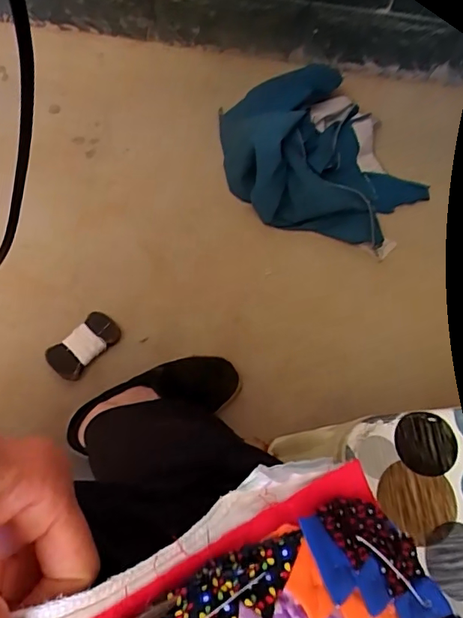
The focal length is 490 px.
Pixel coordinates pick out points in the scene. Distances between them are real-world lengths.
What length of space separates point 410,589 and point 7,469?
0.189m

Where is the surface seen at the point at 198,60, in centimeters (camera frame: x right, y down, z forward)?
(-5.8, -43.3, 85.6)

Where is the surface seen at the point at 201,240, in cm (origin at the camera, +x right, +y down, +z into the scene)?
(-4.5, -10.5, 75.4)

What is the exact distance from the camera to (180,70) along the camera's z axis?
2.809 feet

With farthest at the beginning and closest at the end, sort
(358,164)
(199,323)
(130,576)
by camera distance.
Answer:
(358,164) → (199,323) → (130,576)

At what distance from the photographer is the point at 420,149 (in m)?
0.837

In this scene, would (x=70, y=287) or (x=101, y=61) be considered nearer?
(x=70, y=287)

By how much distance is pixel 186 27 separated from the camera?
2.625 ft

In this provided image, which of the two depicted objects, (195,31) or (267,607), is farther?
(195,31)

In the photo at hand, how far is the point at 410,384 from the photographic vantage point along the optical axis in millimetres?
699

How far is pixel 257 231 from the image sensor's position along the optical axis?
0.767m

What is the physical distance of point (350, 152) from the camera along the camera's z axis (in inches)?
31.77

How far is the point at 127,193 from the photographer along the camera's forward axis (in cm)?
80.8

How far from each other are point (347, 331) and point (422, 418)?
0.279 m

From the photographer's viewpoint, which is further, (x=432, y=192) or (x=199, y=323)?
(x=432, y=192)

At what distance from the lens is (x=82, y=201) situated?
789 mm

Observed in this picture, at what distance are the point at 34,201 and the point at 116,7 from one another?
0.338 m

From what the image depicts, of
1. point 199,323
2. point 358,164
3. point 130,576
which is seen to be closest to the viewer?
point 130,576

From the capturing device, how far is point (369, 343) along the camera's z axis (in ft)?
2.325

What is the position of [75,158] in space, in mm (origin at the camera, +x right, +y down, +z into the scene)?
(-252, -243, 794)

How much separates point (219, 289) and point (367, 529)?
0.506m

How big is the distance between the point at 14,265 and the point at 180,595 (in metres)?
0.644

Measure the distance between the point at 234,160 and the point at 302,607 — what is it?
659 millimetres
